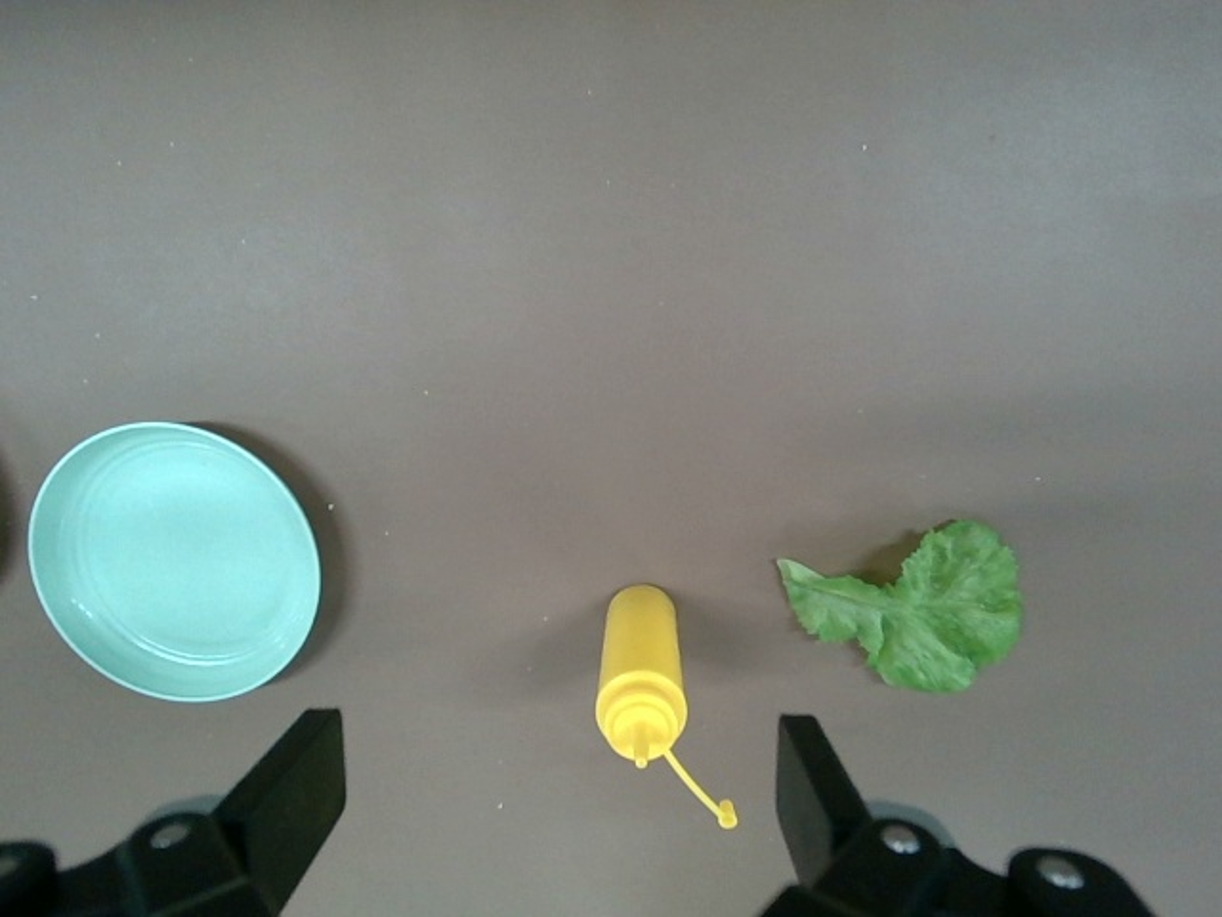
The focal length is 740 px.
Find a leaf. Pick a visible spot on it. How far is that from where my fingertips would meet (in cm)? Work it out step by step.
Where the fingertips would meet: pixel (566, 730), depth ≈ 16.4 cm
Leaf: pixel (919, 608), depth ≈ 49.5 cm
Forward = object depth - fingertip depth = 49.5 - 16.4 = 33.1 cm
Right of the fingertips ≈ 21.5 cm
Down from the fingertips ≈ 3.9 cm
Straight-line distance = √(forward² + right² + down²) = √(33.1² + 21.5² + 3.9²) = 39.7 cm
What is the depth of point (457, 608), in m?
0.52
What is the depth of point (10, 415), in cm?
50.4
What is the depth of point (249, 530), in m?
0.51
